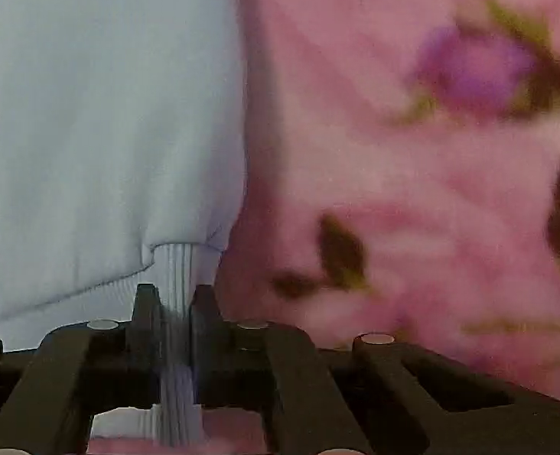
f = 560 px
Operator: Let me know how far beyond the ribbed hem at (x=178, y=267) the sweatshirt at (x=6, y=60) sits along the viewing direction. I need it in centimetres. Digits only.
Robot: 3.2
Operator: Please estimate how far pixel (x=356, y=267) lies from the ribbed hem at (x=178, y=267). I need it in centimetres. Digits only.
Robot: 5.2
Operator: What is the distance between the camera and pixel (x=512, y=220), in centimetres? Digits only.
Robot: 14.7
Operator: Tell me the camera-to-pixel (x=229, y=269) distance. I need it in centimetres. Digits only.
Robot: 15.7
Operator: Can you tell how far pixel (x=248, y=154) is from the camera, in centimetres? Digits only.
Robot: 16.6
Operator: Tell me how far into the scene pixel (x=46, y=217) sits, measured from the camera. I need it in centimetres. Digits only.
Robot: 17.3
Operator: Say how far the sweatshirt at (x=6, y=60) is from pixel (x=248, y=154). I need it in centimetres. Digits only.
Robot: 10.1
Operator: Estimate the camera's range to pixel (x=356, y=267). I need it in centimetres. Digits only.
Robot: 16.5
